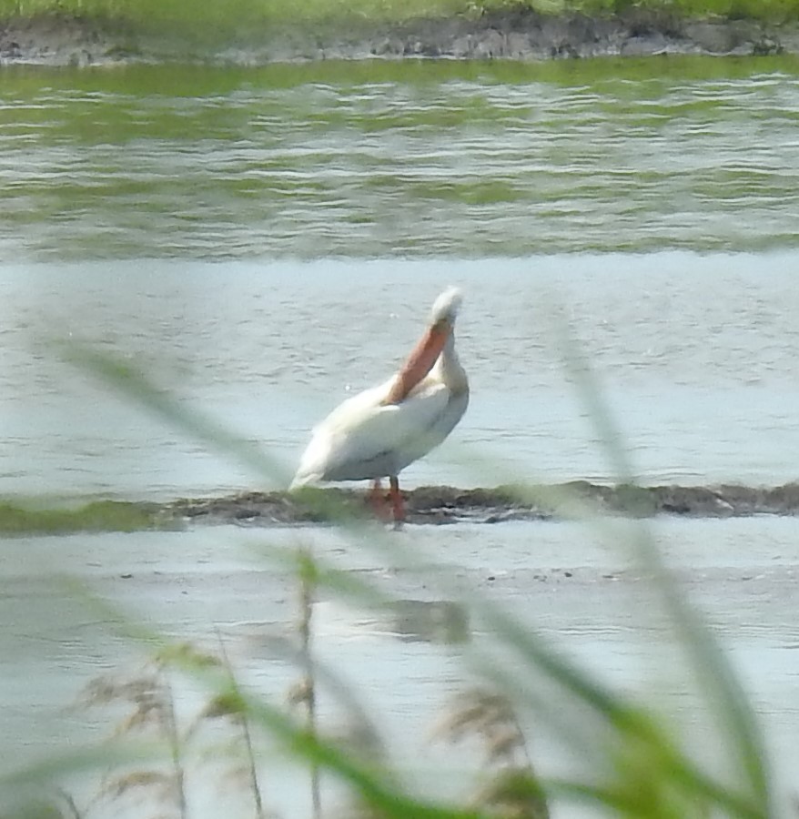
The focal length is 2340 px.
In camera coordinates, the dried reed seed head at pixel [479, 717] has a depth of 348.4 centimetres.
